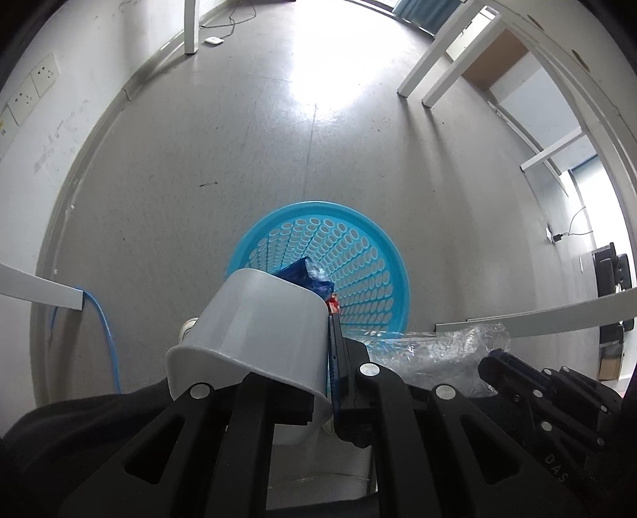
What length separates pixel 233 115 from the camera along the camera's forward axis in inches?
24.95

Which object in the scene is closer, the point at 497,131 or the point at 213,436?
the point at 213,436

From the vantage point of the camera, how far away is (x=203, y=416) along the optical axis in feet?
0.18

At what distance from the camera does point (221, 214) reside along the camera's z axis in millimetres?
554

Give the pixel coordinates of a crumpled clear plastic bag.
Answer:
(430, 351)

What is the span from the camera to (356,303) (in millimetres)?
482

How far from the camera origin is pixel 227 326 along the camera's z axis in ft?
0.25

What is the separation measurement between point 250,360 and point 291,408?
0.02 m

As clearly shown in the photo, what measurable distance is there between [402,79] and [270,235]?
4.143 ft

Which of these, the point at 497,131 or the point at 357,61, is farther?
the point at 497,131

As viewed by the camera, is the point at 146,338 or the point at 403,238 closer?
the point at 146,338

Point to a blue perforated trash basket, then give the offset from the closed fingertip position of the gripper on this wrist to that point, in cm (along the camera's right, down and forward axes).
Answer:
[358,255], offset (6.7, -5.0, 30.2)

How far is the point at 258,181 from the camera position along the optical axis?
0.61 metres

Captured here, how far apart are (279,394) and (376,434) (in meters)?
0.03

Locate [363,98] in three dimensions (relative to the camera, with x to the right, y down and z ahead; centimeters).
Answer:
(17.4, -68.4, 83.5)

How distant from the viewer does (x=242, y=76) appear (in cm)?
69.1

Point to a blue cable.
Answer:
(106, 331)

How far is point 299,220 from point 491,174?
1.22 meters

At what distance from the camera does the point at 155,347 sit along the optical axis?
1.414 ft

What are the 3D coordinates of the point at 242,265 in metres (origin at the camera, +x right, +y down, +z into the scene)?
(-0.104, 0.003, 0.312)

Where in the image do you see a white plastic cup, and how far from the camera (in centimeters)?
[259, 319], 8.7 centimeters
